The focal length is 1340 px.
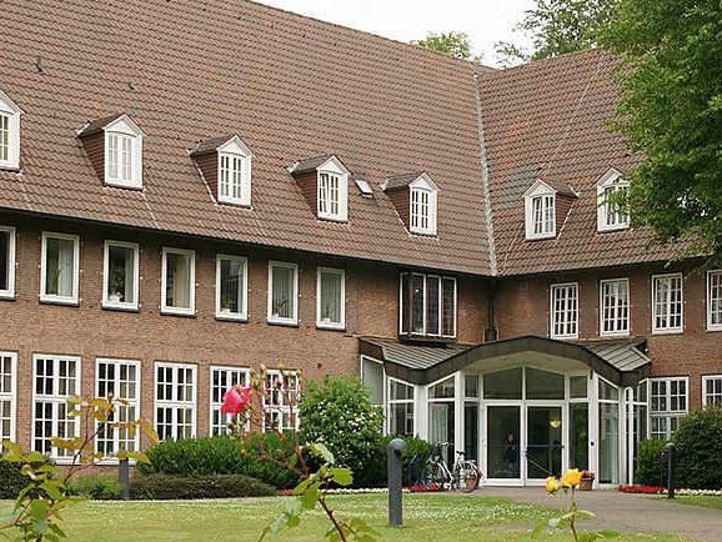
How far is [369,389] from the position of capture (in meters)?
33.0

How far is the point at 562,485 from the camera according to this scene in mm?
3575

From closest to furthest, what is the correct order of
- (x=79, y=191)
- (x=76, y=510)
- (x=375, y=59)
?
1. (x=76, y=510)
2. (x=79, y=191)
3. (x=375, y=59)

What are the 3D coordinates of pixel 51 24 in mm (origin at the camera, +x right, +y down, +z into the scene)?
(-7701, -6144, 34630)

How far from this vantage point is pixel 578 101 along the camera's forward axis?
41.5 metres

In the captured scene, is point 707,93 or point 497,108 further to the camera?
point 497,108

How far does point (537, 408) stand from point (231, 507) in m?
15.4

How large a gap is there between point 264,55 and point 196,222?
8.09 meters

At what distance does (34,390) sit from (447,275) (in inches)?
516

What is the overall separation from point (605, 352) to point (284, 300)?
879 cm

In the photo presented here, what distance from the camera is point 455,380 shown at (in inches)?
1374

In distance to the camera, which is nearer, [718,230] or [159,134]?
[718,230]

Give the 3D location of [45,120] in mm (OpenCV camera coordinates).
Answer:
(-7339, -3491, 32199)

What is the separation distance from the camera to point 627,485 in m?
35.2

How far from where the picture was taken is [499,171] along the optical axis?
1657 inches

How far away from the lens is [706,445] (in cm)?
3412

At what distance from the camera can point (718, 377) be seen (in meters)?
35.9

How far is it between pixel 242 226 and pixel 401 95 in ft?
32.7

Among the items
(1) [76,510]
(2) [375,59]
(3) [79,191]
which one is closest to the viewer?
(1) [76,510]

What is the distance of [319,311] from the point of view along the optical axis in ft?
119

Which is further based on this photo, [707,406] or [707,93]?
[707,406]

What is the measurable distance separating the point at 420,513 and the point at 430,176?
810 inches

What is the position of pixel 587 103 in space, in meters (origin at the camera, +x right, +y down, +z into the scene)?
(6.98, -5.17, 41.22)
